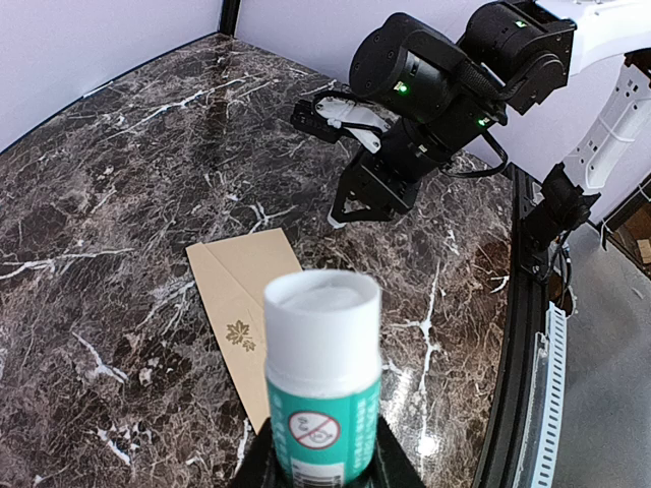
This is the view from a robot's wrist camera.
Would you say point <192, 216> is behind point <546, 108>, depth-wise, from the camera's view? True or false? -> False
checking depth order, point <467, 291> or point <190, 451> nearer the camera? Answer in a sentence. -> That would be point <190, 451>.
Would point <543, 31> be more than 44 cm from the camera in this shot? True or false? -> False
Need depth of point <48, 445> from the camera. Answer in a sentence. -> Point <48, 445> sits about 19.7 cm away.
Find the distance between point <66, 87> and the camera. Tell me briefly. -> Looks like 41.8 cm.
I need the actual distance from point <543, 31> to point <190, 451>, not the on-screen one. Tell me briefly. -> Estimated: 42.4 cm.
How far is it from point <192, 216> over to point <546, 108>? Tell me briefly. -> 67.2 cm or so.
